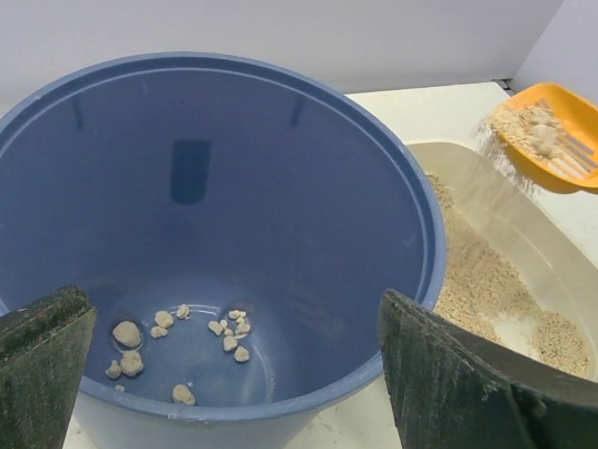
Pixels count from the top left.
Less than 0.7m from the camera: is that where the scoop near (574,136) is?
Yes.
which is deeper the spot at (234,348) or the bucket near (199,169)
spot at (234,348)
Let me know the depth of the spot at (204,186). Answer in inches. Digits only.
15.8
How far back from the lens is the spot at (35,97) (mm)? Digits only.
260
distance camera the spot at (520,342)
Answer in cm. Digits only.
56.9
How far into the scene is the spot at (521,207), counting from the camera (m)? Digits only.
0.623
